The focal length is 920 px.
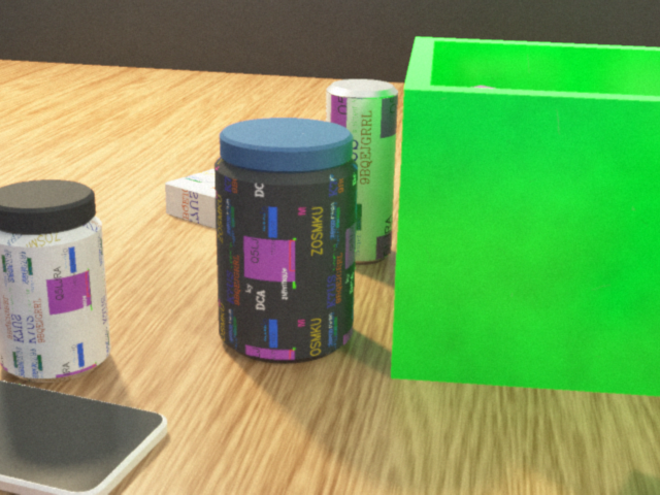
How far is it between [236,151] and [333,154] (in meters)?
0.05

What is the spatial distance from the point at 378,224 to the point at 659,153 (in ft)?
0.85

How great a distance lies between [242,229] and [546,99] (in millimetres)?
182

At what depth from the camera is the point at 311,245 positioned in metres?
0.53

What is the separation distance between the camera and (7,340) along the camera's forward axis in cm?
51.9

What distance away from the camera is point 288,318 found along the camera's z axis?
0.54m

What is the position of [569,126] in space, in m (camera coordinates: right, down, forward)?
(0.125, -0.063, 0.475)

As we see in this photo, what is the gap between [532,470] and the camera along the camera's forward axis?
0.45 meters

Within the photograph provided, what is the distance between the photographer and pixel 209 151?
1013 mm

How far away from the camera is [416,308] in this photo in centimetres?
52.1

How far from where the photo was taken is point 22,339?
20.25 inches

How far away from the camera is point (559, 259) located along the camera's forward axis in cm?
50.1

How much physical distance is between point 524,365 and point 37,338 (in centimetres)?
27.2

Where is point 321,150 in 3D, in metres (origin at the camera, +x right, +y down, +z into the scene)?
(-0.005, -0.054, 0.511)

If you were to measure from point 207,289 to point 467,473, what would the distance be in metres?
0.27

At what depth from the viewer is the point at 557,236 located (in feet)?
1.63

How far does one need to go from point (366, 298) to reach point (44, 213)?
0.788 feet

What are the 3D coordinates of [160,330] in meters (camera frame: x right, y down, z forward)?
(-0.108, 0.053, 0.594)
